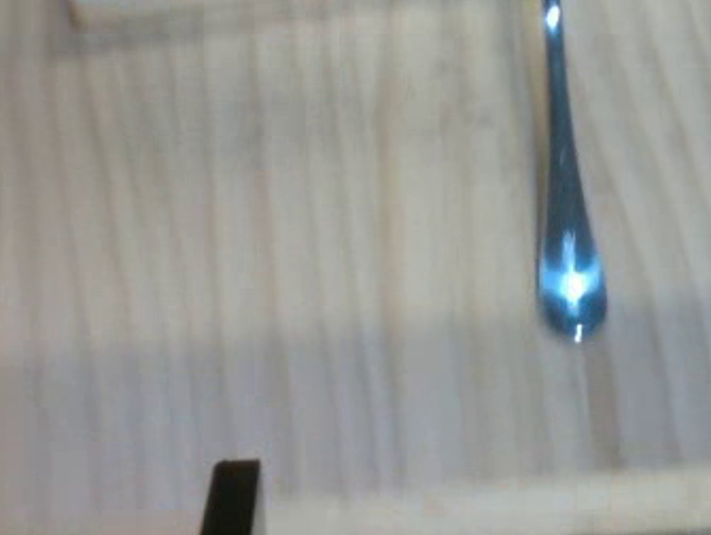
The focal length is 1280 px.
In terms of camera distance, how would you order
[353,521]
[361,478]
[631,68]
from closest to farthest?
[353,521] → [361,478] → [631,68]

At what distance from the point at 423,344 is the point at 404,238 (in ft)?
0.118

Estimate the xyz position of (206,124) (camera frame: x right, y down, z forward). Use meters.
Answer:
(-0.050, -0.049, 0.433)

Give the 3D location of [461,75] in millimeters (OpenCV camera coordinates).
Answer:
(36, -65, 432)

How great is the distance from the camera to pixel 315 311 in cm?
41.4

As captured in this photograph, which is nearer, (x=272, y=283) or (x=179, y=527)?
(x=179, y=527)

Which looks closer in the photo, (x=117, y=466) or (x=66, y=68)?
(x=117, y=466)

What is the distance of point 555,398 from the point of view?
1.320 ft

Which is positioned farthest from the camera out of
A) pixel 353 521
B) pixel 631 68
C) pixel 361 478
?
pixel 631 68

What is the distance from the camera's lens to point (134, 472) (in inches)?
15.83

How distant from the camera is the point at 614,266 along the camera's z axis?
0.413 metres

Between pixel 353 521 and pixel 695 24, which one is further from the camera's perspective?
pixel 695 24

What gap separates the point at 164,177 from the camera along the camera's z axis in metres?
0.429

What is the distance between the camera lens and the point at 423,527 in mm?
310

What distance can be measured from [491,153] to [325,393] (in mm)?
96

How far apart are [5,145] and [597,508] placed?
23.7 cm

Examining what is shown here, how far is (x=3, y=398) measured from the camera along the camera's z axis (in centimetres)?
41.2

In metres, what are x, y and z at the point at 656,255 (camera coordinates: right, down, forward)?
(0.096, -0.004, 0.414)

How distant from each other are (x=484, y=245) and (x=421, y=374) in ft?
0.156

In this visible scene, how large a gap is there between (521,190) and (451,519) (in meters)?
0.144

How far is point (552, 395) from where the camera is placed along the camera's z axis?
40.3 cm

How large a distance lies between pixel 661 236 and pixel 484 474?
0.313 feet

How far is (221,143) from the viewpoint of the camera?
431 mm
